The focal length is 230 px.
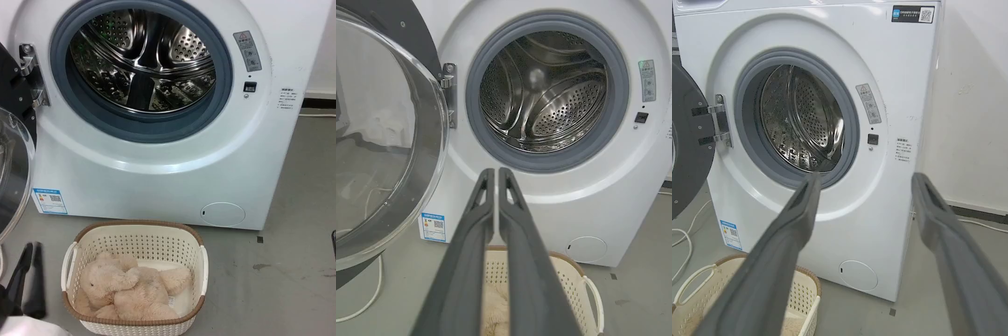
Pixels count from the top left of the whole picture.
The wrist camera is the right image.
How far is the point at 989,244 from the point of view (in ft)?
2.731

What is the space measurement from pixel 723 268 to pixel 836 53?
1.934 ft

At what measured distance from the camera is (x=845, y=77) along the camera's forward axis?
17.78 inches

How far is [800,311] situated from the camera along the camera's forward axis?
23.47 inches

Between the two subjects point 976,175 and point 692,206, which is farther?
point 692,206

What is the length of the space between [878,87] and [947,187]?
0.719m

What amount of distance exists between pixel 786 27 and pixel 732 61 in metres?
0.175

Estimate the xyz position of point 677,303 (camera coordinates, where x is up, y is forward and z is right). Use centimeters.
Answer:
(-28.9, 50.7, -34.8)

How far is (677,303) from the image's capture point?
1.662 ft

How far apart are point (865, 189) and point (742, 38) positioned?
433 millimetres

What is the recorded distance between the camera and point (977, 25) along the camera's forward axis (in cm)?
71.0

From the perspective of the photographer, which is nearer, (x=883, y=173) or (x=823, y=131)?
(x=883, y=173)

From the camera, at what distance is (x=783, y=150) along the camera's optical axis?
30.58 inches

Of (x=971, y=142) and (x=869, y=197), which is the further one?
(x=971, y=142)

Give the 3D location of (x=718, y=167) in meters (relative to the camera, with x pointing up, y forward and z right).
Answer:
(0.000, 0.685, -0.347)

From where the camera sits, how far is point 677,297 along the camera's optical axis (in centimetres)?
51.1

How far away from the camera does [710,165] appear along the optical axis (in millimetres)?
622

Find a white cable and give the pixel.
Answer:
(691,248)
